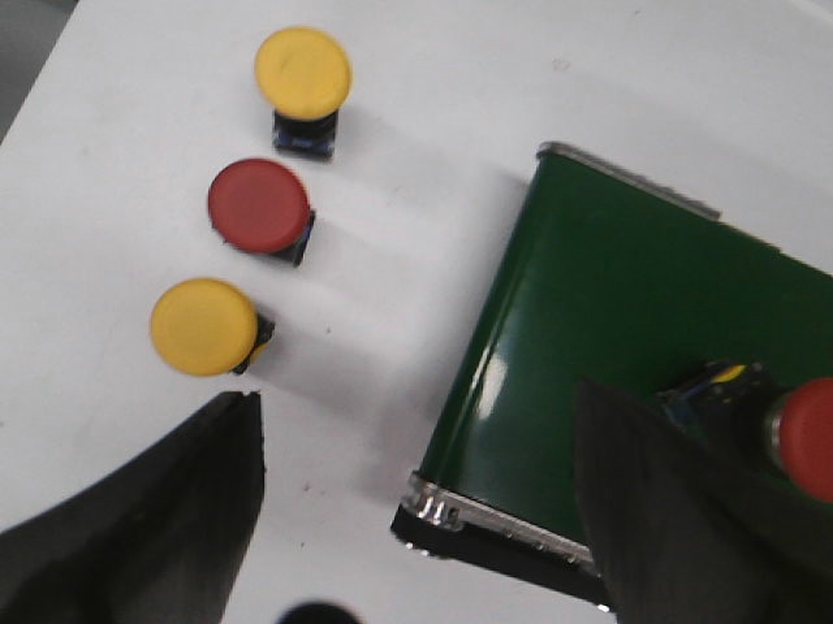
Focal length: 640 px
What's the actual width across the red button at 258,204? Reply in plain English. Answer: Measured across, the red button at 258,204 comes to 0.038 m.
